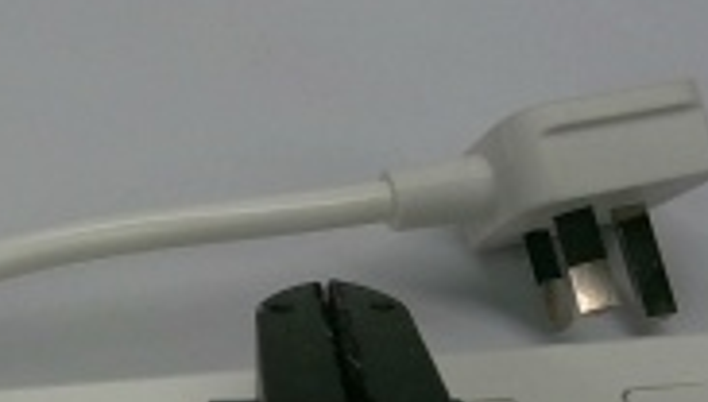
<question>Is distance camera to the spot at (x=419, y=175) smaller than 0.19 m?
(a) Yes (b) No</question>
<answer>a</answer>
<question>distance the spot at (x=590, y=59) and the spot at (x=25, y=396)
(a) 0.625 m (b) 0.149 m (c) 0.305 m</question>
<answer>b</answer>
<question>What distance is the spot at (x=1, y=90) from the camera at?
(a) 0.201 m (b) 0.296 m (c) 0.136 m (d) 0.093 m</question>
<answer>a</answer>
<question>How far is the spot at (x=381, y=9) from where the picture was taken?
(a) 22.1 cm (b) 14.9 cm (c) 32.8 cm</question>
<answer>a</answer>
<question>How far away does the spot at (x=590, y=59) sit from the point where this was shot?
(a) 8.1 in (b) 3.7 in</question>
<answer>a</answer>
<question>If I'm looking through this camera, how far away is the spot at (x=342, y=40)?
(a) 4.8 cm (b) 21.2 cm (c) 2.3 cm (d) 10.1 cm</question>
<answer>b</answer>
